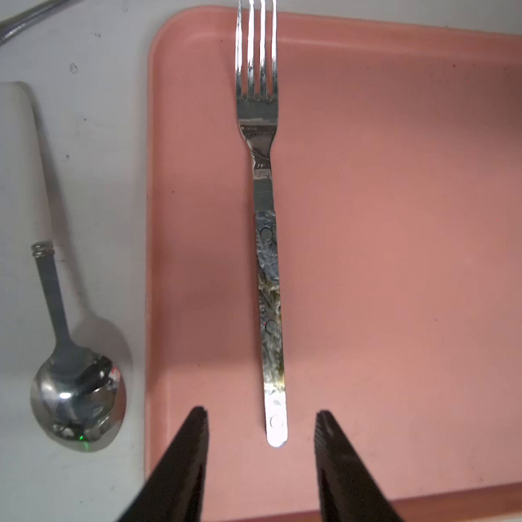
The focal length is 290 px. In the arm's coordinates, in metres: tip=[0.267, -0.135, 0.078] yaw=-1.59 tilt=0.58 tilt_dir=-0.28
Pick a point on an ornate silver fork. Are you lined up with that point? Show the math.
Ornate silver fork: pixel (256, 102)
Spot straight below the gripper: (245, 365)
Gap right in the picture ≈ 0.006 m
Gap up in the picture ≈ 0.139 m
Picture right, in the arm's axes = (cos(yaw), sin(yaw)) = (cos(-1.59), sin(-1.59)) = (-0.019, -1.000)
Picture up, in the arm's axes = (-sin(yaw), cos(yaw)) = (1.000, -0.019)
Move = gap right × picture right + gap up × picture up = 0.006 × (-0.019, -1.000) + 0.139 × (1.000, -0.019) = (0.139, -0.009) m
New position = tip + move = (0.267, -0.135) + (0.139, -0.009) = (0.406, -0.144) m
Length of the move = √(0.139² + (-0.009)²) = 0.139 m
Lined up (within 0.02 m)? 0.139 ≥ 0.02, so no
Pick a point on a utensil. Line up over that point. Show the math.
Utensil: pixel (76, 386)
Spot straight below the gripper: (245, 365)
Gap right in the picture ≈ -0.082 m
Gap up in the picture ≈ -0.004 m
Picture right, in the arm's axes = (cos(yaw), sin(yaw)) = (cos(-1.59), sin(-1.59)) = (-0.019, -1.000)
Picture up, in the arm's axes = (-sin(yaw), cos(yaw)) = (1.000, -0.019)
Move = gap right × picture right + gap up × picture up = -0.082 × (-0.019, -1.000) + (-0.004) × (1.000, -0.019) = (-0.002, 0.082) m
New position = tip + move = (0.267, -0.135) + (-0.002, 0.082) = (0.265, -0.053) m
Length of the move = √((-0.002)² + 0.082²) = 0.082 m
Lined up before moving (within 0.02 m)? 0.082 ≥ 0.02, so no
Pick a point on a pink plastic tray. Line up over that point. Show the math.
Pink plastic tray: pixel (479, 164)
Spot straight below the gripper: (245, 365)
Gap right in the picture ≈ 0.152 m
Gap up in the picture ≈ 0.112 m
Picture right, in the arm's axes = (cos(yaw), sin(yaw)) = (cos(-1.59), sin(-1.59)) = (-0.019, -1.000)
Picture up, in the arm's axes = (-sin(yaw), cos(yaw)) = (1.000, -0.019)
Move = gap right × picture right + gap up × picture up = 0.152 × (-0.019, -1.000) + 0.112 × (1.000, -0.019) = (0.109, -0.154) m
New position = tip + move = (0.267, -0.135) + (0.109, -0.154) = (0.376, -0.289) m
Length of the move = √(0.109² + (-0.154)²) = 0.189 m
Lined up before moving (within 0.02 m)? 0.189 ≥ 0.02, so no
